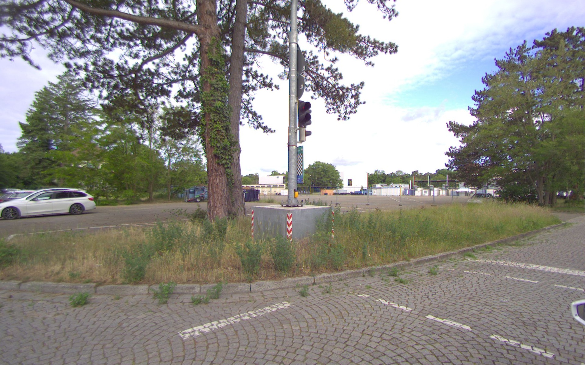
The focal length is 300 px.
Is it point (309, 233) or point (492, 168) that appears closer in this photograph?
point (309, 233)

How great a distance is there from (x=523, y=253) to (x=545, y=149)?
24.8m

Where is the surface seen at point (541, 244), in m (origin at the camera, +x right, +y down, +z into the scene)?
(7.36, 1.73, 8.94)

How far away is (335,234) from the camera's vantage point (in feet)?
23.1

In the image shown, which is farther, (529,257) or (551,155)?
(551,155)

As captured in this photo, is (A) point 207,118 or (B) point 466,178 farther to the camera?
(B) point 466,178

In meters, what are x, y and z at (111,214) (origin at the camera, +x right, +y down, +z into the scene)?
(-9.81, 1.52, 16.10)

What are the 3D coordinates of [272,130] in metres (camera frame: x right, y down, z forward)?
(-1.26, -2.92, 16.84)

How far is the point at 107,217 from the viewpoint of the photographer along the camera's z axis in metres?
14.7

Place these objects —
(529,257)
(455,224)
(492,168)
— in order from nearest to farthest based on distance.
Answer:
(529,257), (455,224), (492,168)

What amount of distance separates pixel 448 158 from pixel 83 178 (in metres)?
41.0

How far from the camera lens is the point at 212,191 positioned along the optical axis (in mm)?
9034

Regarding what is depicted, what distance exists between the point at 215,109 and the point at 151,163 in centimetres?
2169

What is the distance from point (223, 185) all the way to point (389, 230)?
5.00 m

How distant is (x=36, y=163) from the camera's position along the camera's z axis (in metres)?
72.4

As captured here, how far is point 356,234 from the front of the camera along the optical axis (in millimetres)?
7192

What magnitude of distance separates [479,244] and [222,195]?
7.72 m

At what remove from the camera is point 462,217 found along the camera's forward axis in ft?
41.3

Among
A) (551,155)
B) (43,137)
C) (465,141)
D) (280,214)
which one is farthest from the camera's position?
(43,137)

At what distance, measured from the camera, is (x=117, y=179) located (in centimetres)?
2942

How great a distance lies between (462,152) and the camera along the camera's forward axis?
33.3 m

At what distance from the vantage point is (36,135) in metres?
69.5

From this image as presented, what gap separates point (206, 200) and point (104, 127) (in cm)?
2302
